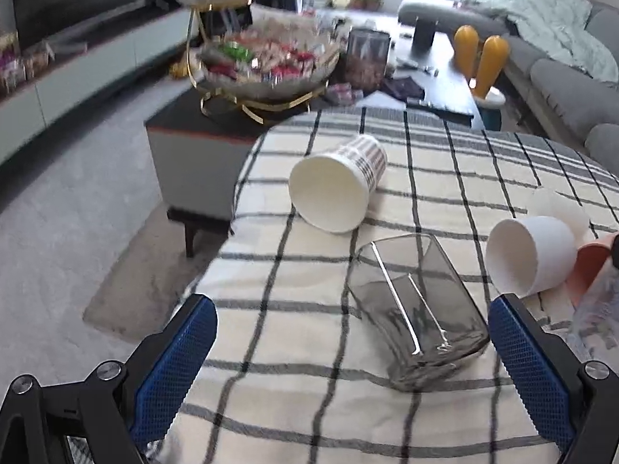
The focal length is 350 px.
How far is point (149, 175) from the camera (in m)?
1.13
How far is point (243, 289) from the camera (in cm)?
26.2
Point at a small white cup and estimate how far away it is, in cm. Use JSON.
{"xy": [558, 206], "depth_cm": 32.6}
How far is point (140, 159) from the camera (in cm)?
119.9
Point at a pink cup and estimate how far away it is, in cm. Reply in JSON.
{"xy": [590, 270], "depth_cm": 27.3}
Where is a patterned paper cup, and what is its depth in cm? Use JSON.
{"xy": [340, 183], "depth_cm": 29.7}
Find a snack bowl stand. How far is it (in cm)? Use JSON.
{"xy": [265, 68], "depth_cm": 63.0}
